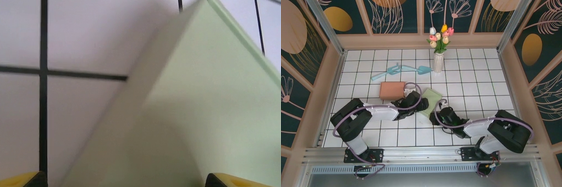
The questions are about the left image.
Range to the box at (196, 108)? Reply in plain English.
The camera is 112 millimetres from the box at (196, 108).
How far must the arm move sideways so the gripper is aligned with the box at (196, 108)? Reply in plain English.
It's 36 millimetres right.
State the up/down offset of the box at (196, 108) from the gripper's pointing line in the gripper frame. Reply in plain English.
Jog 20 millimetres up.
